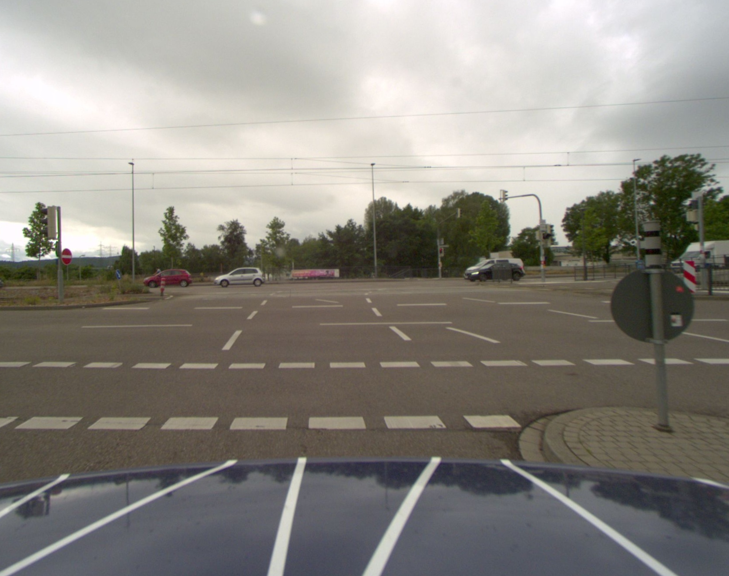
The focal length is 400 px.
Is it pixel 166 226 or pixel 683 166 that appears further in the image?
pixel 683 166

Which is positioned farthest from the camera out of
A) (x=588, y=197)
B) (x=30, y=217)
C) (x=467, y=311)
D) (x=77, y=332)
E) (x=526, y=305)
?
(x=588, y=197)

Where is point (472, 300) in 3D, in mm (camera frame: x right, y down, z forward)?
(3827, 399, 15753)

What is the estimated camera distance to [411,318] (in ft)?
36.9

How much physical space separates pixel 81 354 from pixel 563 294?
17597mm

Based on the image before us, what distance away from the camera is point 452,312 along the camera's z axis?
1227 cm

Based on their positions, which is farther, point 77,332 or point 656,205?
point 656,205

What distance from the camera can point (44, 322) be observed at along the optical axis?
32.2ft

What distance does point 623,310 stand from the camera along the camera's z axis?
351 cm

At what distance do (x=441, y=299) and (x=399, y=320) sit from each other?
5531 millimetres

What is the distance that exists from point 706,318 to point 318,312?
990 centimetres

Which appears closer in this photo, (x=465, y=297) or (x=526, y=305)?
(x=526, y=305)

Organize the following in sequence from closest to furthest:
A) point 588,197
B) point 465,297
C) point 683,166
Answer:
point 465,297, point 683,166, point 588,197

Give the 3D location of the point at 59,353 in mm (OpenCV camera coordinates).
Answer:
(-5582, 1217, 6525)

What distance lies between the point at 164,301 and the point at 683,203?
72.9 meters

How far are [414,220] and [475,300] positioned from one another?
67.6 meters

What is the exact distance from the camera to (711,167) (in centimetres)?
6073

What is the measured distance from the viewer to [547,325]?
1016 cm

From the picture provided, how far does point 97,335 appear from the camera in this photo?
8.27 metres

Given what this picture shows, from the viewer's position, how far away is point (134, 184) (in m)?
36.1

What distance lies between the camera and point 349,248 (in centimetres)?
6734

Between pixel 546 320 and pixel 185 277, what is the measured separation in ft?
92.1

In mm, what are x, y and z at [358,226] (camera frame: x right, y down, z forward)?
(-1724, -11234, 71850)
